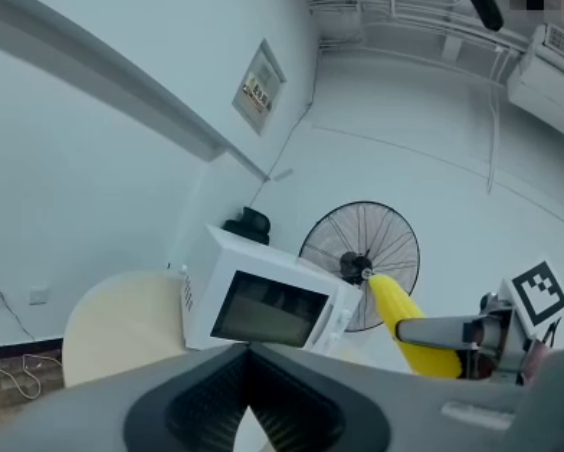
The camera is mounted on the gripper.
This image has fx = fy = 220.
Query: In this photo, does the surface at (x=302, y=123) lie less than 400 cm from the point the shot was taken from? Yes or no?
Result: Yes
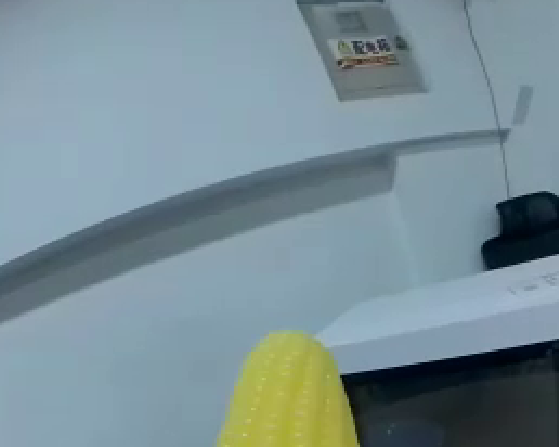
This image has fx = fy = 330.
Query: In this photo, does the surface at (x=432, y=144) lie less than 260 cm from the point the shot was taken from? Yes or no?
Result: Yes
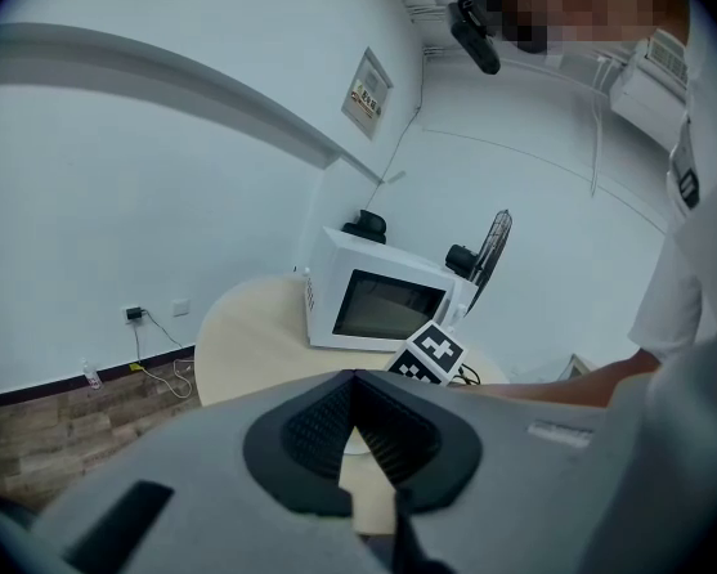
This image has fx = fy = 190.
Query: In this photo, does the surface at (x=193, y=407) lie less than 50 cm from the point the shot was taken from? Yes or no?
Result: No
